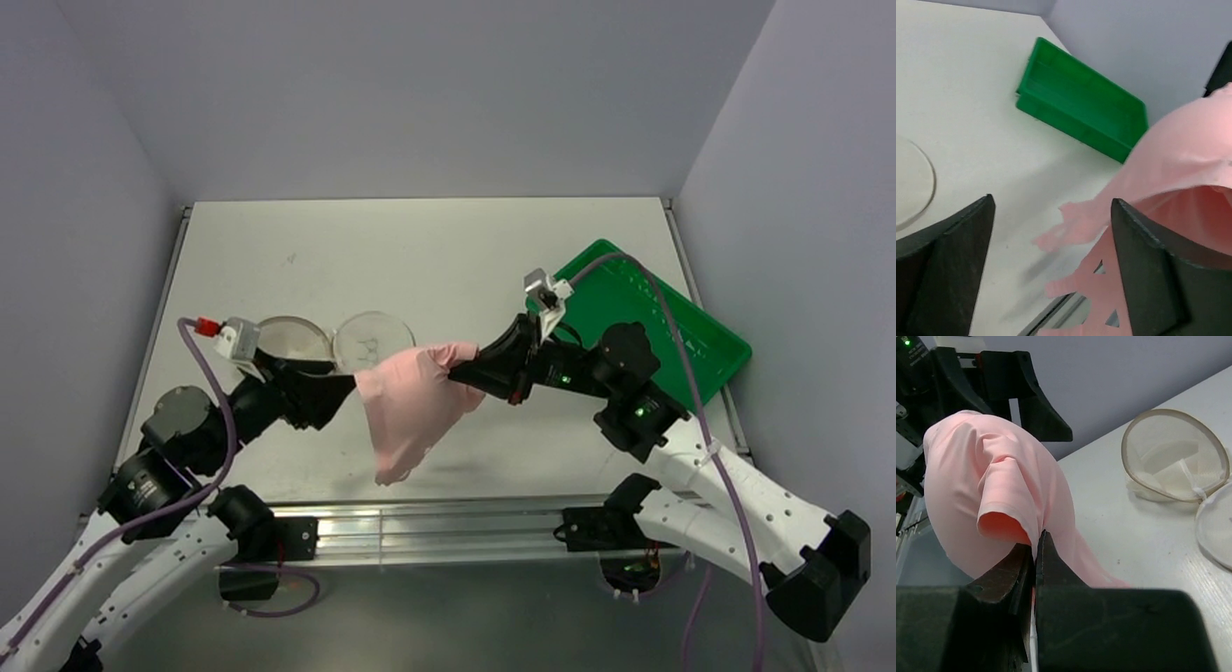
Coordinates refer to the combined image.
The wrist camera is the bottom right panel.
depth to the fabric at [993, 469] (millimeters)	131
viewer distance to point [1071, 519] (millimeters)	174
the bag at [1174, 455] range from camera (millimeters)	519
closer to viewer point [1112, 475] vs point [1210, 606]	point [1210, 606]
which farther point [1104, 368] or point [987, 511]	point [1104, 368]
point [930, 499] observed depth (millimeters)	150
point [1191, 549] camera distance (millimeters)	439
